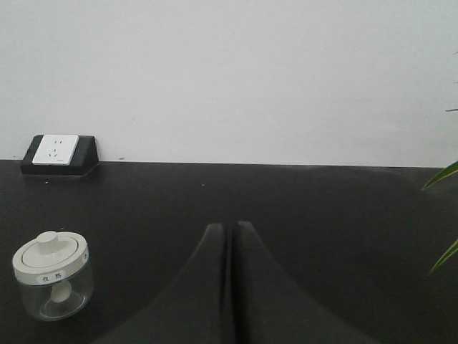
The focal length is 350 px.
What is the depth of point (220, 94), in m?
0.82
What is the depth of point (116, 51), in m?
0.79
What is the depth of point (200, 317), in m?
0.07
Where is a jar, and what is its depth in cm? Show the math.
Pixel: (51, 265)
Edges: (46, 231), (60, 318)
Span in the image = √((60 − 46)² + (318 − 231)²) = 88 px
Physical span ≈ 10.3 cm
Distance = focal length × physical span / span in the image = 350 × 10.3 / 88 = 41.0 cm
